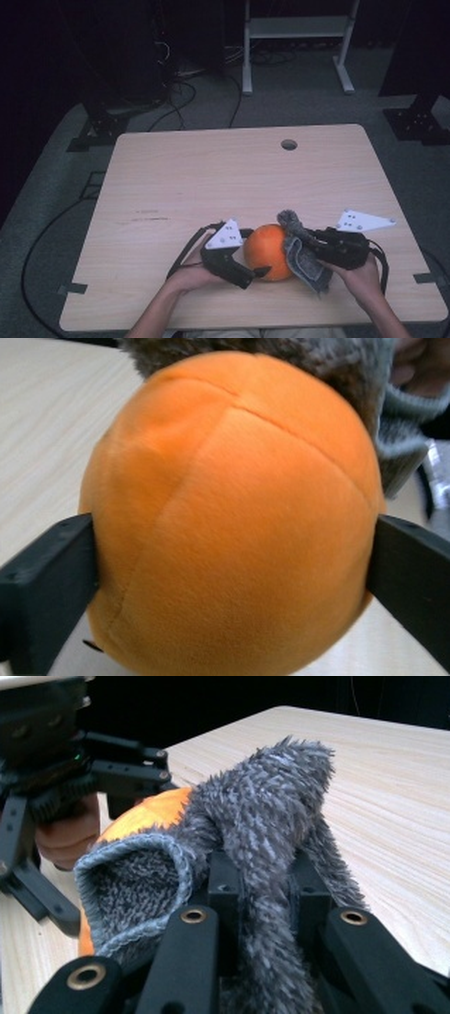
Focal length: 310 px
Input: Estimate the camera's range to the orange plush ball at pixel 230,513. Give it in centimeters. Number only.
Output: 6.5
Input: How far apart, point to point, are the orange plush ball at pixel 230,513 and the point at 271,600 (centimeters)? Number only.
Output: 2.2
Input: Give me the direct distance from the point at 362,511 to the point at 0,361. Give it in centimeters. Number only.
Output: 50.5
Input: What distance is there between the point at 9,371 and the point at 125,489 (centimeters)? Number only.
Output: 43.3
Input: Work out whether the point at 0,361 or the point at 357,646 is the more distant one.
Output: point at 0,361
